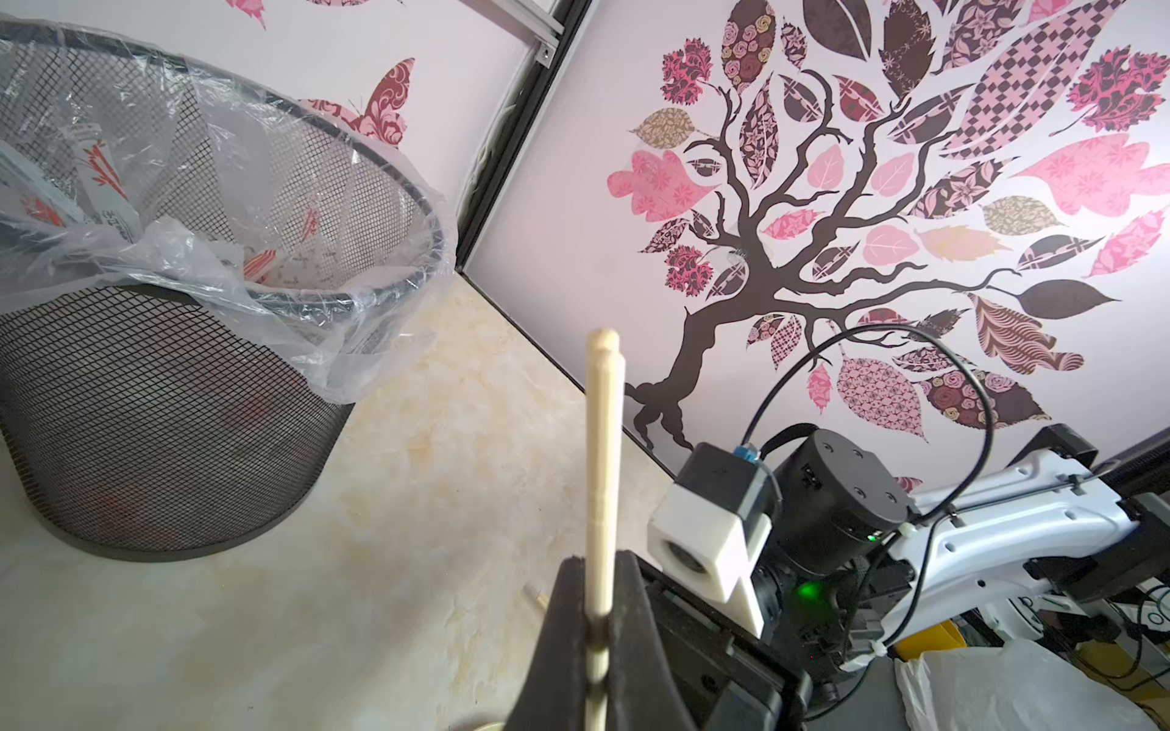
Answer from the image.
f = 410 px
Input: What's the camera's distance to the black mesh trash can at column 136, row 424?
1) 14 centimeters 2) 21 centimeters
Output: 2
